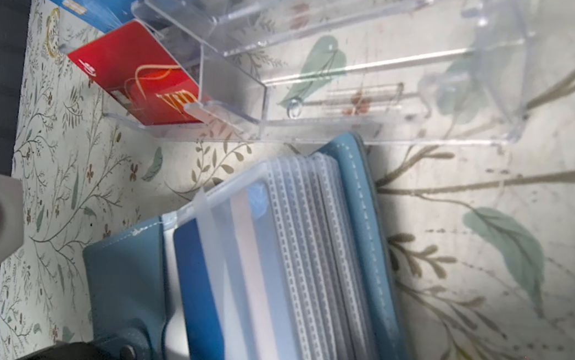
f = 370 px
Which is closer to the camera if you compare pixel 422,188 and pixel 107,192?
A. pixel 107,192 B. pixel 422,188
B
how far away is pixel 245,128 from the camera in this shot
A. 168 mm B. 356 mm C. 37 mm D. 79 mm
A
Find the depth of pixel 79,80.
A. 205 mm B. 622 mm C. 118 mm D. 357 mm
D
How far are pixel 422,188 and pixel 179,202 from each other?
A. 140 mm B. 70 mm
A
